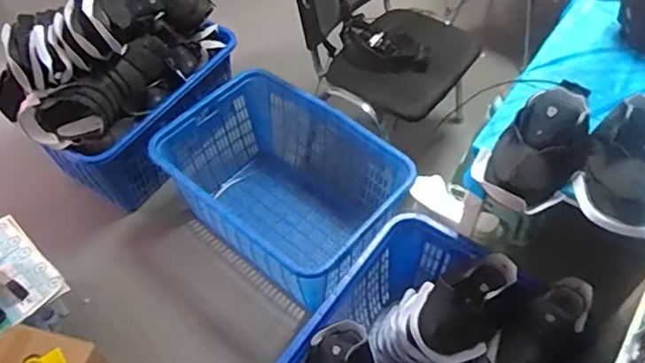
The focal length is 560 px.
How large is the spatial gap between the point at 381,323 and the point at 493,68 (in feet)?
4.67

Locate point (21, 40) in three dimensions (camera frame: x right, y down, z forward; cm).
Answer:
(-89.4, -42.0, 165.7)

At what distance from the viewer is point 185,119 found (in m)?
1.89

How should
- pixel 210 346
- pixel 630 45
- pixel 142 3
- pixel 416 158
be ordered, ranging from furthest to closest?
pixel 416 158
pixel 210 346
pixel 142 3
pixel 630 45

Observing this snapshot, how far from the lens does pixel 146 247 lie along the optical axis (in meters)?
2.13

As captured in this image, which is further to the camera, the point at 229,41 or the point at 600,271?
the point at 229,41

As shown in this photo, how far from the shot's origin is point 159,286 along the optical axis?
2099 millimetres

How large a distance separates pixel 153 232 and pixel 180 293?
0.845 feet

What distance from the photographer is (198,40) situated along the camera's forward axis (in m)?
2.05

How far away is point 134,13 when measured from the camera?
1.70m

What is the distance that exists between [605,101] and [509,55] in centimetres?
128.3

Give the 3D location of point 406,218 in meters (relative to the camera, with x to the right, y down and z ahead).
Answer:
(0.235, 0.103, 1.564)

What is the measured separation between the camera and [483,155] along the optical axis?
1.22 m

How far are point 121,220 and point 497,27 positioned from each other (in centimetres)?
182.3

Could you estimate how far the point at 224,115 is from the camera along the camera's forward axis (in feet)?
6.73

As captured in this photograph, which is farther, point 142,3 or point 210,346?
point 210,346

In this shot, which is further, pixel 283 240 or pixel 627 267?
pixel 283 240

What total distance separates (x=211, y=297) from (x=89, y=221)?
59.6 cm

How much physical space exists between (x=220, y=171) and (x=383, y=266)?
2.686 feet

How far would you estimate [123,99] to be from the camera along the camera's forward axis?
1.82m

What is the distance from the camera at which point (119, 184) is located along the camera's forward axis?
6.751 ft

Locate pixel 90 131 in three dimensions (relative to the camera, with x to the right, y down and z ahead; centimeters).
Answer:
(-75.2, -16.3, 181.0)

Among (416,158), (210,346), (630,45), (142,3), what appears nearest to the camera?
(630,45)
